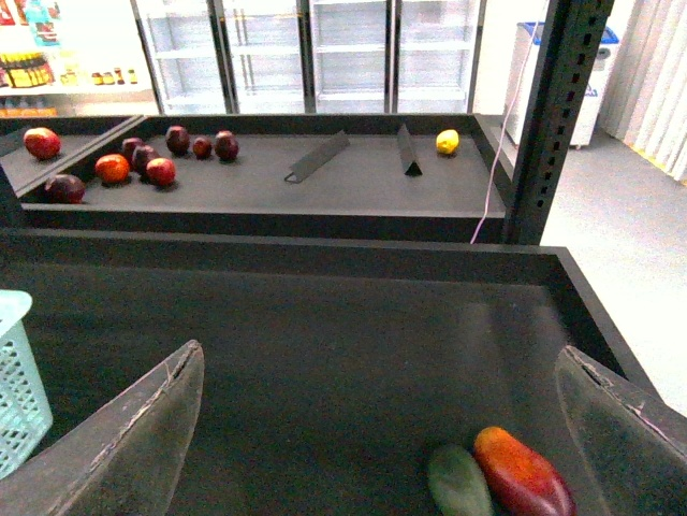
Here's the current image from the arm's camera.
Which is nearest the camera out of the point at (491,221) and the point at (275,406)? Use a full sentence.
Weighing the point at (491,221) against the point at (275,406) for camera distance, the nearer is the point at (275,406).
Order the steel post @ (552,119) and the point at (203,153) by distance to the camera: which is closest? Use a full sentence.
Looking at the steel post @ (552,119) and the point at (203,153), the camera sits closer to the steel post @ (552,119).
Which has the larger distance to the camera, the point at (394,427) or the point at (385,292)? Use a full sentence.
Of the point at (394,427) and the point at (385,292), the one sitting further away is the point at (385,292).
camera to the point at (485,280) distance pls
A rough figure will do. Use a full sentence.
The camera is separated from the point at (485,280) by 796 mm.
